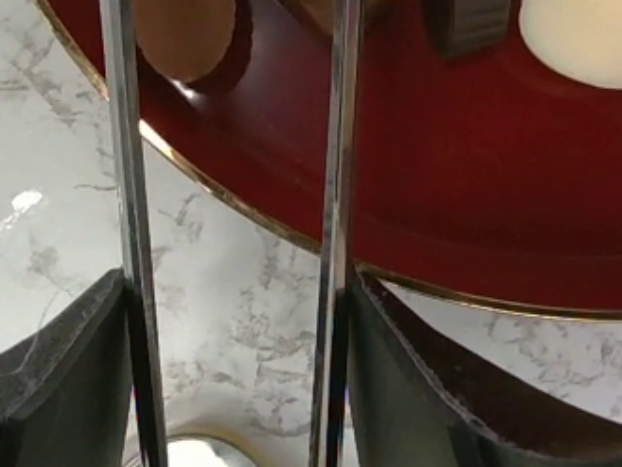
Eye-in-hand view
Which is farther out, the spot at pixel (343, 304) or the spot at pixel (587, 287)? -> spot at pixel (587, 287)
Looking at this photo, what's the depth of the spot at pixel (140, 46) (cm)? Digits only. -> 16.9
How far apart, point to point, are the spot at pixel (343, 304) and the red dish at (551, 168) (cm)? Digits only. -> 7.2
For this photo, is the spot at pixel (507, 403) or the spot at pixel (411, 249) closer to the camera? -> spot at pixel (507, 403)
